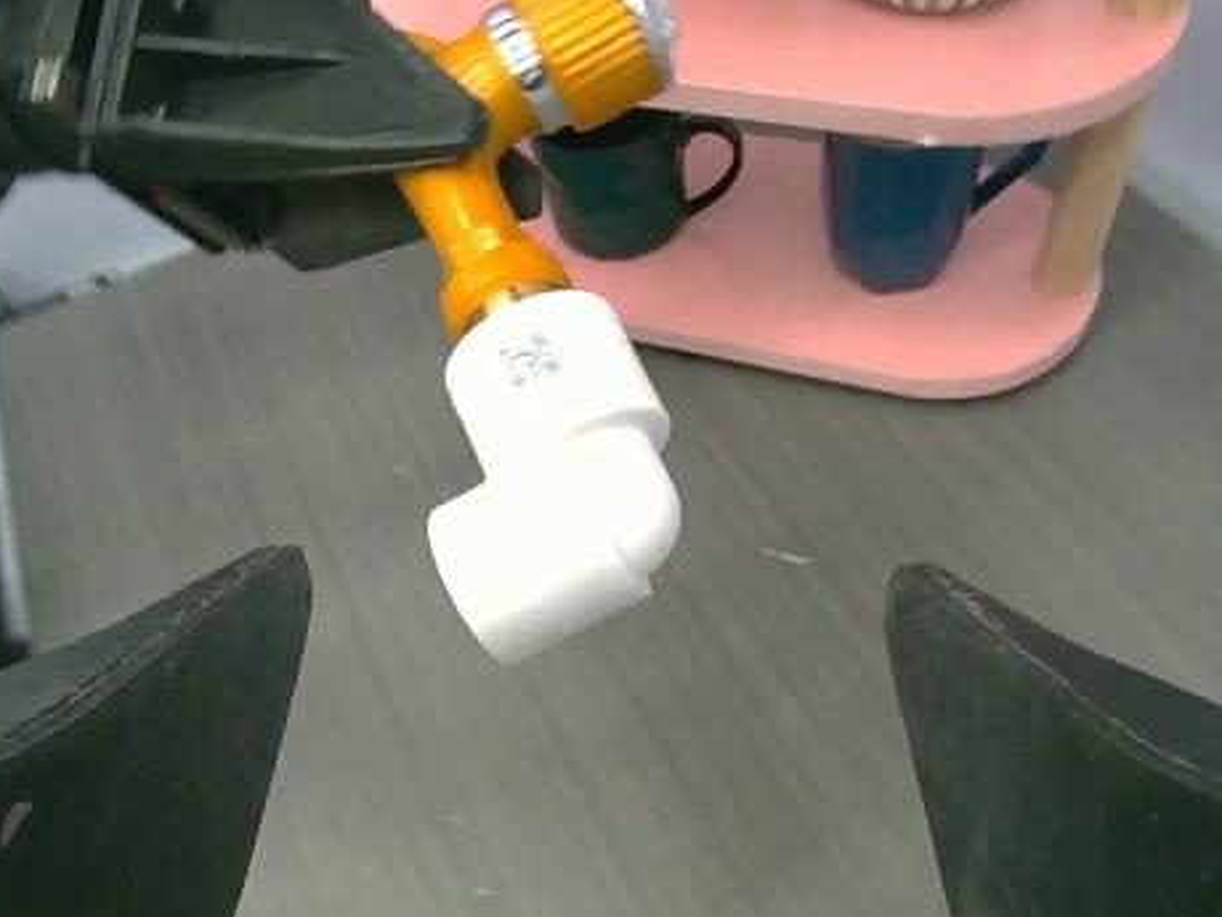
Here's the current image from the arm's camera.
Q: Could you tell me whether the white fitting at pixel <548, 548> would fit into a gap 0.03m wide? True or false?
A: False
